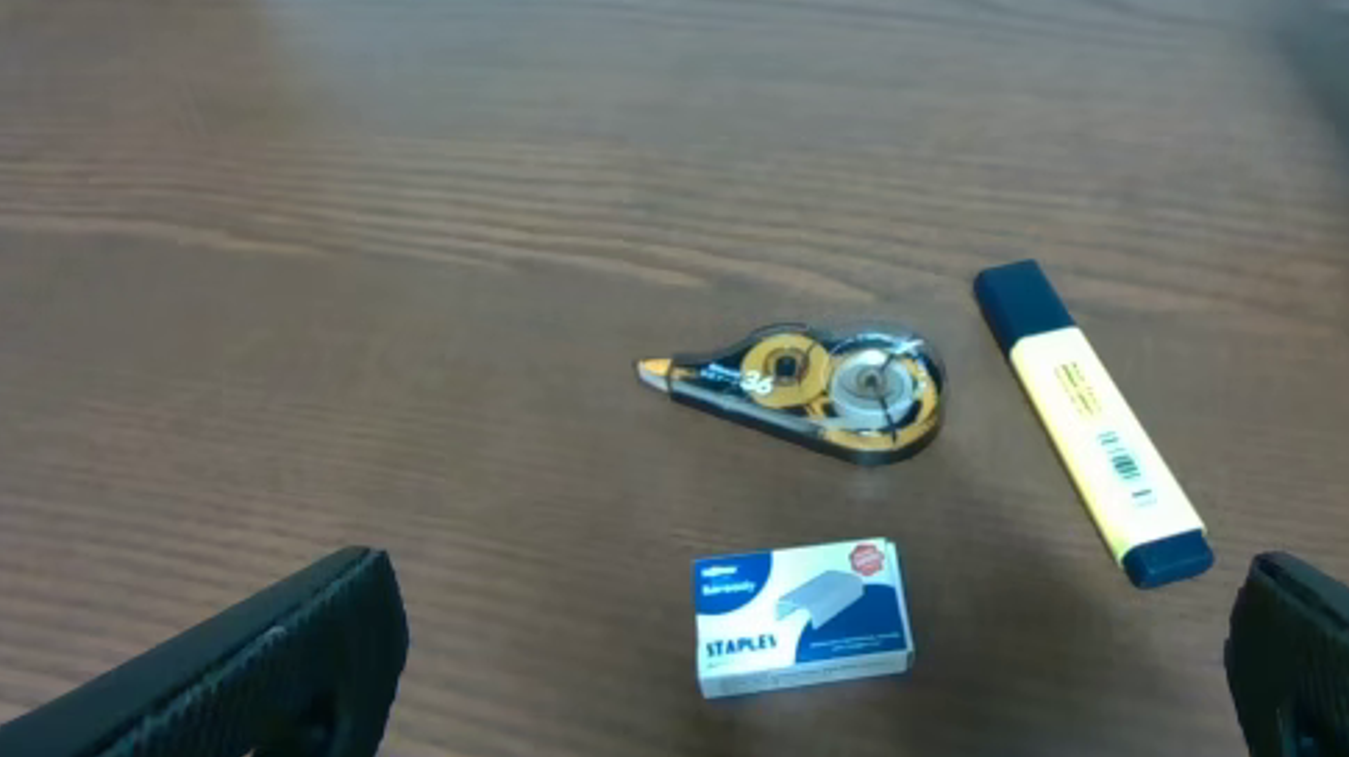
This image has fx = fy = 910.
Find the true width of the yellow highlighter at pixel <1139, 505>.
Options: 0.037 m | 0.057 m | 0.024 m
0.024 m
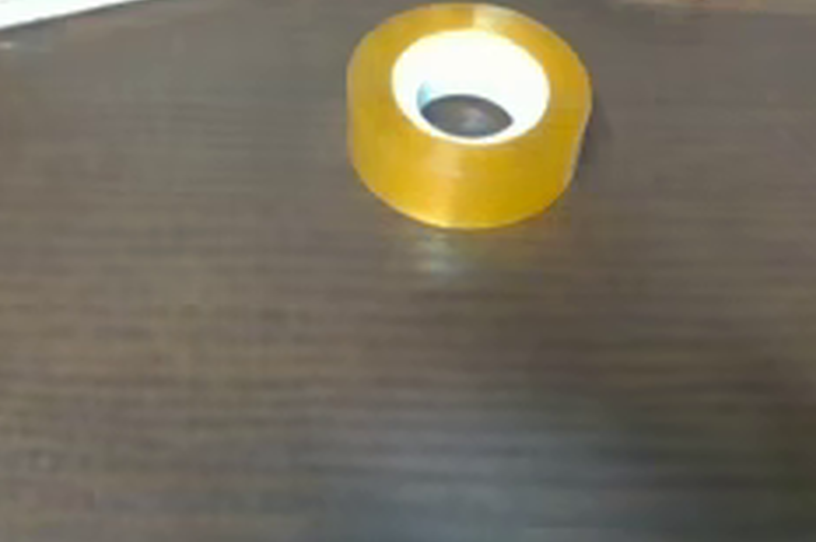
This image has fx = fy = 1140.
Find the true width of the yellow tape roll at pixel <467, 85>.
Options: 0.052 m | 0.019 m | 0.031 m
0.052 m
